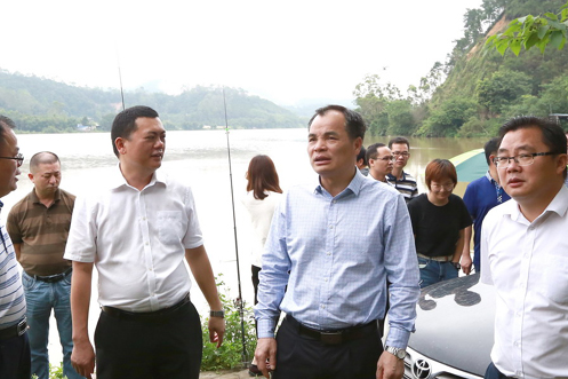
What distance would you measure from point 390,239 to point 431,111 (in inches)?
2038

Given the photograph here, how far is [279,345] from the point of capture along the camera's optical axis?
227cm

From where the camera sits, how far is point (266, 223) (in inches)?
180

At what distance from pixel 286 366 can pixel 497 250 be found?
2.86ft

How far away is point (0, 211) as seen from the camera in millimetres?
2233

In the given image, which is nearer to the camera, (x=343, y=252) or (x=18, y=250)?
(x=343, y=252)

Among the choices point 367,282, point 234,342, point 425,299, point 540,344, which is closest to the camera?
point 540,344

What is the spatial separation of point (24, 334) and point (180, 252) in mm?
743

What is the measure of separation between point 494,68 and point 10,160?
182 ft

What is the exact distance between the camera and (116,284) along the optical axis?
8.18 feet

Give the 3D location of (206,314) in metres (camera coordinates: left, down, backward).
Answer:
(0.91, 1.46, -6.81)

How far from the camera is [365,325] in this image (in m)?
2.19

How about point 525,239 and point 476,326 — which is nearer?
point 525,239

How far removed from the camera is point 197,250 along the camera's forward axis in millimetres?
2802

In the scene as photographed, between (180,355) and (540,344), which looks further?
(180,355)

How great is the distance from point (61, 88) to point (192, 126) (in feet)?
62.4

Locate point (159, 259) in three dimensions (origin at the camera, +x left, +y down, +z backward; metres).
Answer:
(0.54, 0.31, -2.55)

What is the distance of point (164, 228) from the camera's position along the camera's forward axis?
103 inches

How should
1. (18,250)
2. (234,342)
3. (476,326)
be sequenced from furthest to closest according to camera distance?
1. (234,342)
2. (18,250)
3. (476,326)

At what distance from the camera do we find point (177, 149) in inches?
1310

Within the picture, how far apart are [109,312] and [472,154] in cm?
1098

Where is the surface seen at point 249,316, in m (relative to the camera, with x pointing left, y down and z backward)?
(0.33, 1.22, -5.61)

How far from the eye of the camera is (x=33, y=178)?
4.16m
